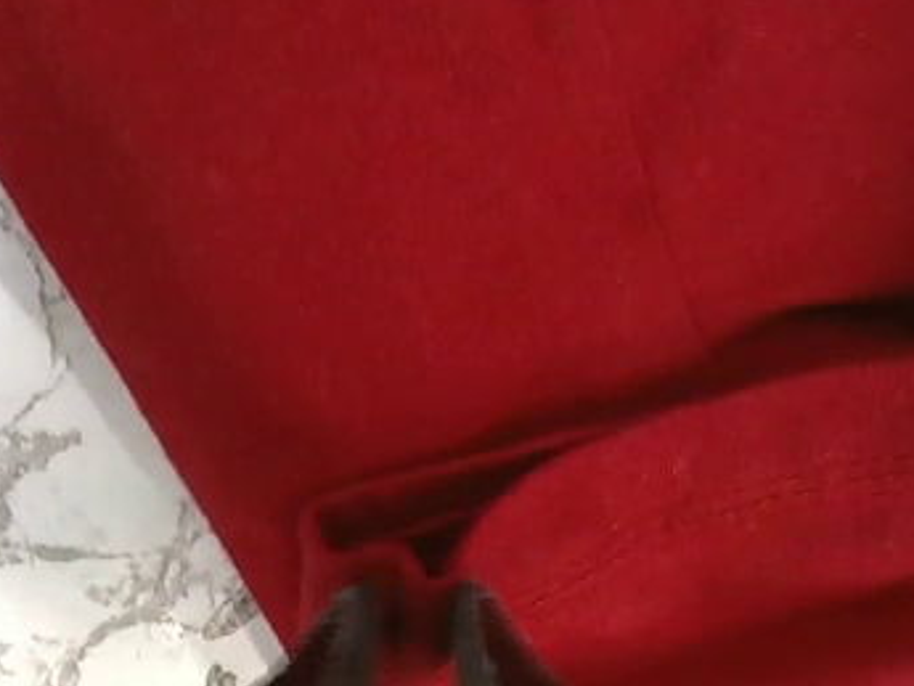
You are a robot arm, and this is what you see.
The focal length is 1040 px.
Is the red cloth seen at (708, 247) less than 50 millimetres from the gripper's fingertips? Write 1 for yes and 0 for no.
0

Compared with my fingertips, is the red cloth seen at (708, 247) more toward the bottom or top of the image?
top

